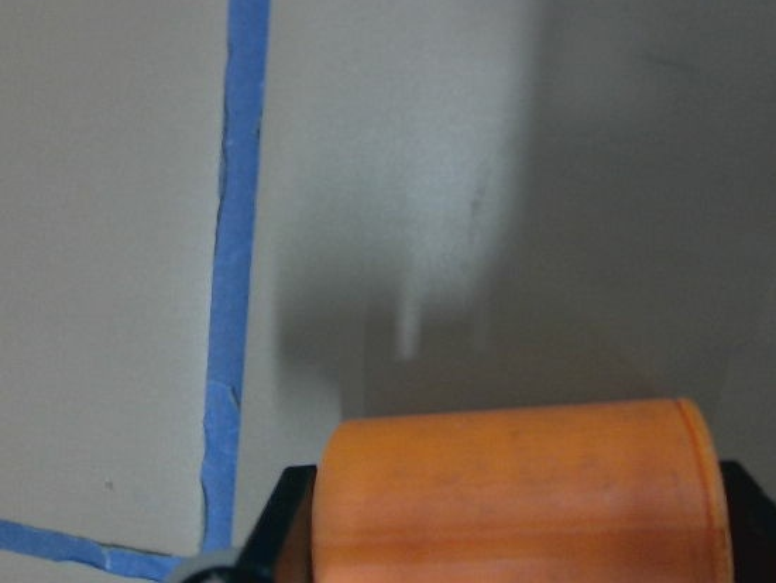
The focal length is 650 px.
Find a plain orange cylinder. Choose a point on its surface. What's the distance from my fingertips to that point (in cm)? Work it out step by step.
Where the fingertips would meet: pixel (506, 481), depth ≈ 16.0 cm
Plain orange cylinder: pixel (515, 490), depth ≈ 12.5 cm
Forward = object depth − fingertip depth = 12.5 − 16.0 = -3.5 cm
Right of the fingertips ≈ -0.1 cm
Down from the fingertips ≈ -1.1 cm
Total distance = √(forward² + right² + down²) = √((-3.5)² + (-0.1)² + (-1.1)²) = 3.7 cm
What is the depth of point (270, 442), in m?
0.175
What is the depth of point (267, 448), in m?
0.176
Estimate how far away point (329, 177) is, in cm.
16.0
